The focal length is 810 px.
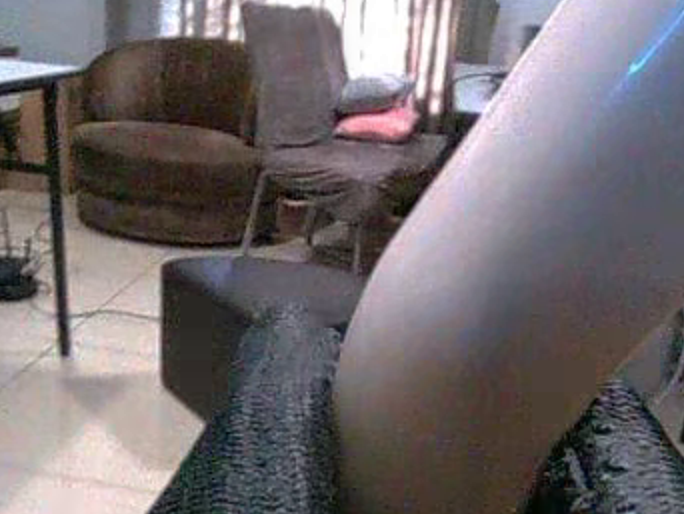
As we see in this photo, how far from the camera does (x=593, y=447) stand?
0.070 m

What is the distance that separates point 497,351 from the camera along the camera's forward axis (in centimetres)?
6.5

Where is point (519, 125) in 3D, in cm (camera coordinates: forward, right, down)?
(6.7, 1.4, -1.1)

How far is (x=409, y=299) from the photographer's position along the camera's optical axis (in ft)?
0.233

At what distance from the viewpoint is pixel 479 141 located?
0.072 metres

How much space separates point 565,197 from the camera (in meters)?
0.063

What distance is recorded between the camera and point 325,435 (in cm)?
7.6

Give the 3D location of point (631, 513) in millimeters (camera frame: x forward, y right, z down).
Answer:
(62, 22, 20)

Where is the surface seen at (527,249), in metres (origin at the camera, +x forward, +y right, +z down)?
(0.064, 0.015, -0.001)

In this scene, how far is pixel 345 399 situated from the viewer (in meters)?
0.078

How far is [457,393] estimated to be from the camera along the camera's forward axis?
0.066 m

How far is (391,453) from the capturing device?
2.78 inches
